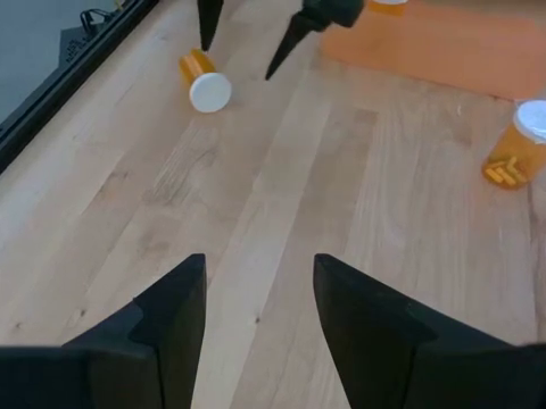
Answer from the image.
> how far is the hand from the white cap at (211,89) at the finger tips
318 millimetres.
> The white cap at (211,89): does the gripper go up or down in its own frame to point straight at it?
Up.
